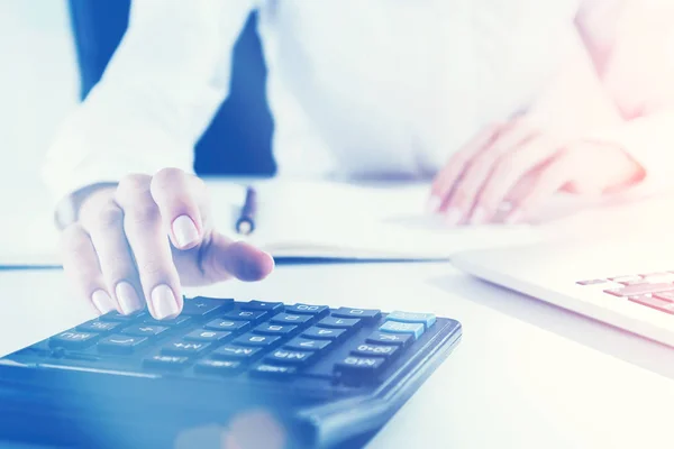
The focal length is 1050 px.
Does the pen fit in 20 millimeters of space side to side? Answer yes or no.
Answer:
yes
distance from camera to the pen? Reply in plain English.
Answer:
That's 777 millimeters.
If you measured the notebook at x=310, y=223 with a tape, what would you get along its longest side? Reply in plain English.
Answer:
Approximately 401 millimeters.
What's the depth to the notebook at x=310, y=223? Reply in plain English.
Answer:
About 775 millimeters.
